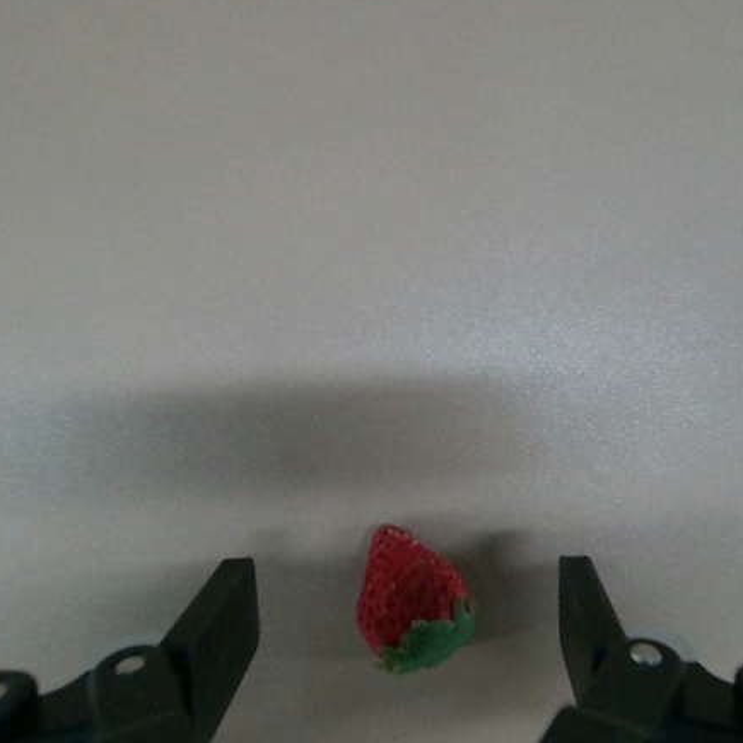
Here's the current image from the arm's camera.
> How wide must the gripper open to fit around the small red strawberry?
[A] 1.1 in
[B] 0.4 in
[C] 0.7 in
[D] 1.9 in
A
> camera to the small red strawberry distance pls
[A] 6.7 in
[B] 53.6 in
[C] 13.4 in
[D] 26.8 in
A
